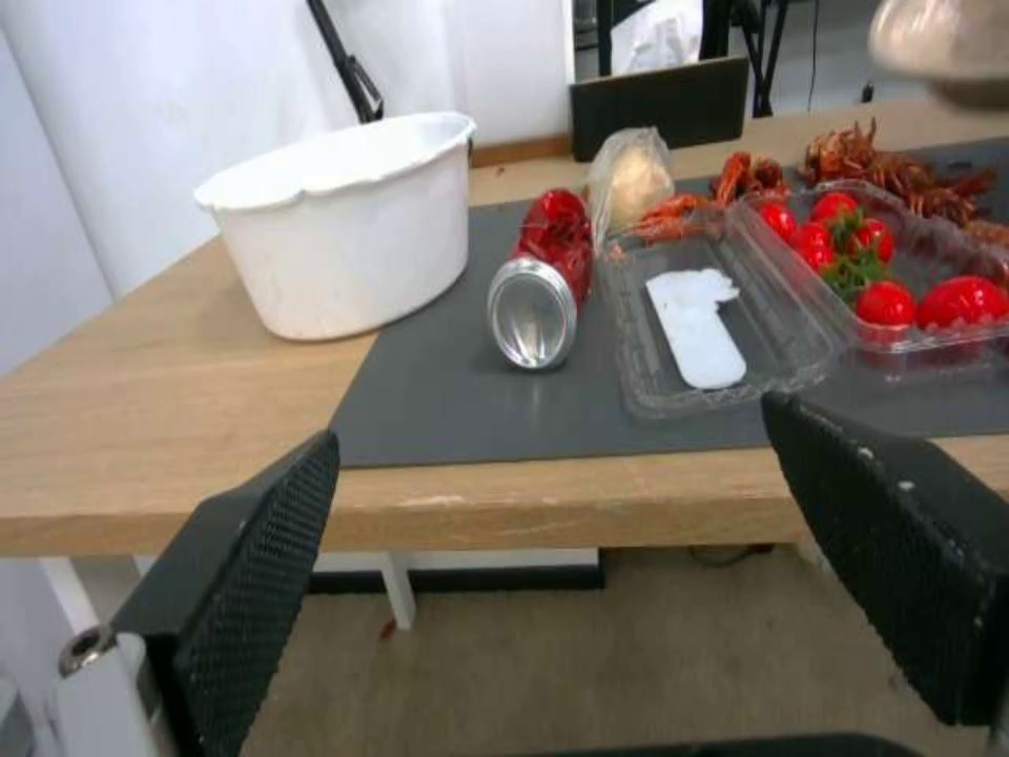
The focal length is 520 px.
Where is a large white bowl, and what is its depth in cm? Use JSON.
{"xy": [342, 224], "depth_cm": 36.0}
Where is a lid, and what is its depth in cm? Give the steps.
Position in the image: (530, 301)
Endpoints: (488, 313), (576, 313)
Size in the image = 576 - 488 = 88 px
Physical size ≈ 5.4 cm
Distance = focal length · physical size / size in the image = 520 · 5.4 / 88 = 31.9 cm
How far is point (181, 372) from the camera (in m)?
0.414
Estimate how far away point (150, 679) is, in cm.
6.4
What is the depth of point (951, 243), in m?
0.309
